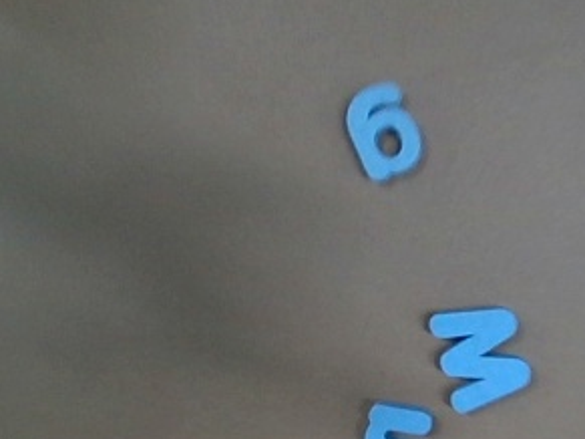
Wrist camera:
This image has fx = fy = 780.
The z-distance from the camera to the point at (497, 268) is 11 inches.
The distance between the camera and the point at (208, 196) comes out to 12 inches.
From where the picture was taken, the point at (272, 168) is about 12 inches away.
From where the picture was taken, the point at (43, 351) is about 13 inches away.
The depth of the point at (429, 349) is 12 inches.
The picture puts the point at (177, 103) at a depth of 13 inches.
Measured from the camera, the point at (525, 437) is 11 inches away.
